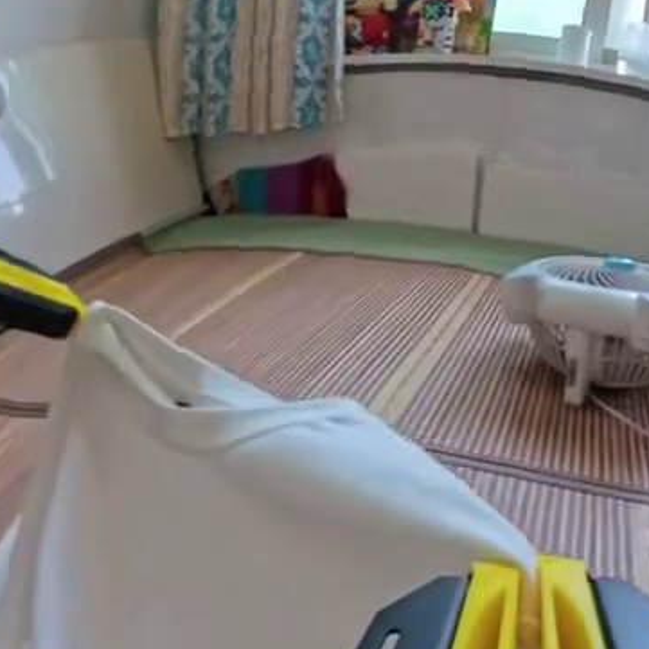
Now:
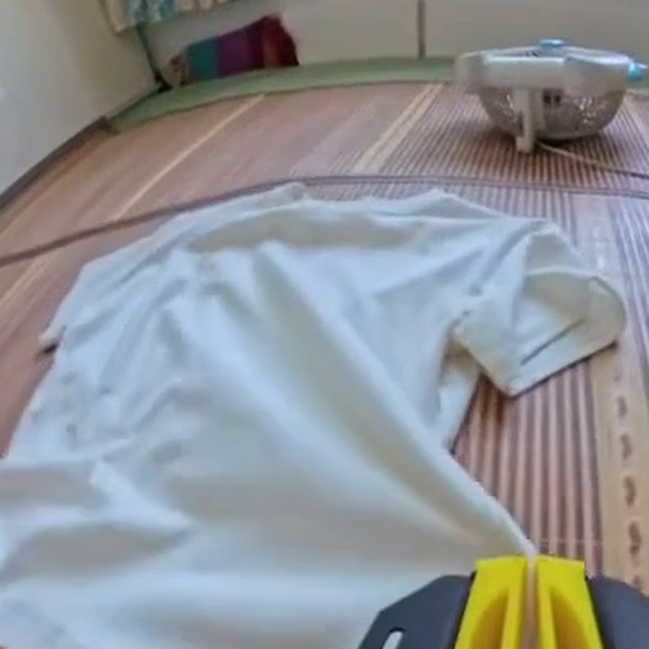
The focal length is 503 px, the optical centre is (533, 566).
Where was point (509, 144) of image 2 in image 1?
[557, 390]
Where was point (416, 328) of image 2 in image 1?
out of view
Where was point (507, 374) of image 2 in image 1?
out of view
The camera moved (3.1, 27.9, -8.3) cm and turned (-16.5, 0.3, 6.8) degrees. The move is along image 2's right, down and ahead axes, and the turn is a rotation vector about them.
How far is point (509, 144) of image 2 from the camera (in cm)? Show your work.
Match in image 1: (557, 390)
Lens distortion: too large to triangulate
Depth ≈ 68.5 cm
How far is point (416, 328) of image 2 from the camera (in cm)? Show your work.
Match in image 1: out of view, so can't triangulate
Depth ≈ 41.1 cm
